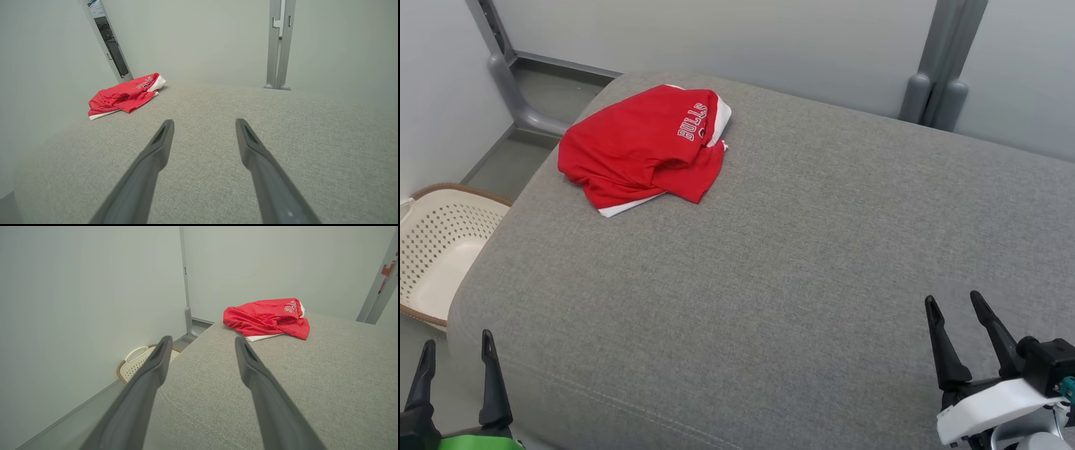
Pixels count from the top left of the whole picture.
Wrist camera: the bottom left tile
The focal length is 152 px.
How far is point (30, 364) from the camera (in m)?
0.40
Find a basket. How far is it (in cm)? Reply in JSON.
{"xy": [136, 362], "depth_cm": 67.8}
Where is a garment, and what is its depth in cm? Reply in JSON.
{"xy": [267, 318], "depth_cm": 39.7}
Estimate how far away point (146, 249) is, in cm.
59.2
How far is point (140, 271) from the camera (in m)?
0.60
